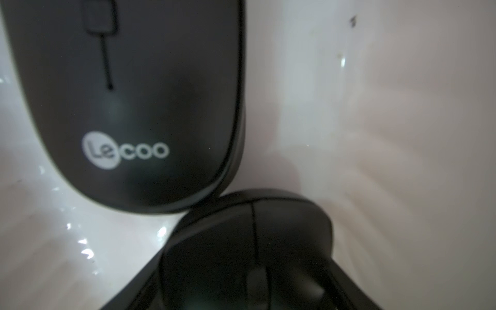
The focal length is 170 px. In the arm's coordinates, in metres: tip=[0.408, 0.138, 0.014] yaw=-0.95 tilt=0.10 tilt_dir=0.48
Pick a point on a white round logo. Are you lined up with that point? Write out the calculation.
White round logo: at (102, 151)
Where the gripper would land: (243, 244)
Offset right in the picture ~ -0.035 m
Offset up in the picture ~ 0.066 m
Picture right, in the arm's axes = (cos(yaw), sin(yaw)) = (cos(-0.95), sin(-0.95)) = (0.582, -0.813)
Picture up, in the arm's axes = (-sin(yaw), cos(yaw)) = (0.813, 0.582)
Move = offset right * picture right + offset up * picture up = -0.035 * (0.582, -0.813) + 0.066 * (0.813, 0.582) = (0.033, 0.067) m
Goal = tip + move = (0.408, 0.138) + (0.033, 0.067) = (0.441, 0.205) m
Distance to move = sqrt(0.033**2 + 0.067**2) = 0.075 m
Lined up (within 0.02 m)? 0.075 >= 0.02, so no
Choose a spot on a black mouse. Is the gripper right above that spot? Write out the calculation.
Black mouse: at (130, 70)
Where the gripper would land: (243, 244)
Offset right in the picture ~ -0.024 m
Offset up in the picture ~ 0.083 m
Picture right, in the arm's axes = (cos(yaw), sin(yaw)) = (cos(-0.95), sin(-0.95)) = (0.582, -0.813)
Picture up, in the arm's axes = (-sin(yaw), cos(yaw)) = (0.813, 0.582)
Move = offset right * picture right + offset up * picture up = -0.024 * (0.582, -0.813) + 0.083 * (0.813, 0.582) = (0.054, 0.068) m
Goal = tip + move = (0.408, 0.138) + (0.054, 0.068) = (0.462, 0.206) m
Distance to move = sqrt(0.054**2 + 0.068**2) = 0.087 m
Lined up (within 0.02 m)? 0.087 >= 0.02, so no
